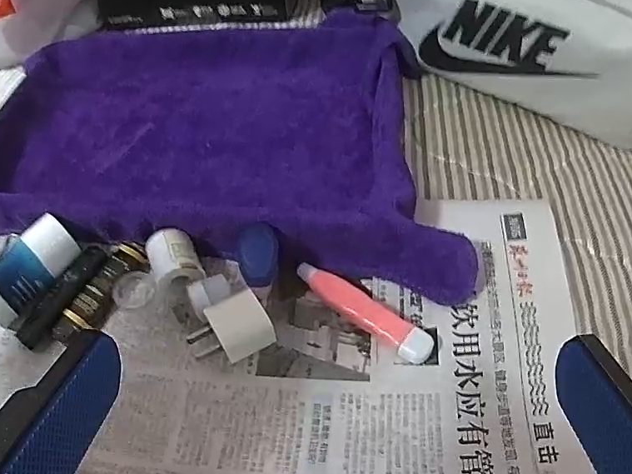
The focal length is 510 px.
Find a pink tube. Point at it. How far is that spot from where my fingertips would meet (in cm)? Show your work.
Where the fingertips would meet: pixel (342, 329), depth: about 12.9 cm
Pink tube: pixel (335, 292), depth: about 27.6 cm
Forward = object depth - fingertip depth = 27.6 - 12.9 = 14.7 cm
Right of the fingertips: about -0.3 cm
Down from the fingertips: about 2.0 cm
Straight-line distance = sqrt(forward^2 + right^2 + down^2) = sqrt(14.7^2 + (-0.3)^2 + 2.0^2) = 14.8 cm
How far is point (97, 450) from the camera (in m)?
0.219
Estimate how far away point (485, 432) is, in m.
0.225
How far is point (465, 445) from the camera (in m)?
0.219
